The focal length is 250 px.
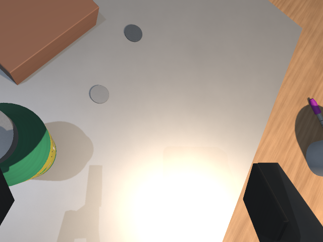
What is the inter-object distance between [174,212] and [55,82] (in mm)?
213

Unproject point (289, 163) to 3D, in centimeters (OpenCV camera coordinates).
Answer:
(19.6, 6.5, 38.9)

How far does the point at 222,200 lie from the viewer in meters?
0.34

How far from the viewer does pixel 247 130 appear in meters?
0.37

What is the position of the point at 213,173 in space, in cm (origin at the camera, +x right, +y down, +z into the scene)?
(7.0, 7.2, 33.8)

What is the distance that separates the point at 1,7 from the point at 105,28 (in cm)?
11.7

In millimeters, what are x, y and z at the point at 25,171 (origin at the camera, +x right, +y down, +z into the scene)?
(-86, 32, 154)

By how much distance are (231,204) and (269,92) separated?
0.18 meters

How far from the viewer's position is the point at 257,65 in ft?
1.31

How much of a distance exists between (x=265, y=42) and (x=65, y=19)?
31.1cm

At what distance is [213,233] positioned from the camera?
1.061ft

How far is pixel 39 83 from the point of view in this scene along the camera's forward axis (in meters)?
0.28

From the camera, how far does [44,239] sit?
25.5 centimetres

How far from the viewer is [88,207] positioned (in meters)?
0.28

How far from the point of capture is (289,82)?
418 mm

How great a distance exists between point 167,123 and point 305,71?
27.7 centimetres

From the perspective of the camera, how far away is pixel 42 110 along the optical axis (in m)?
0.28
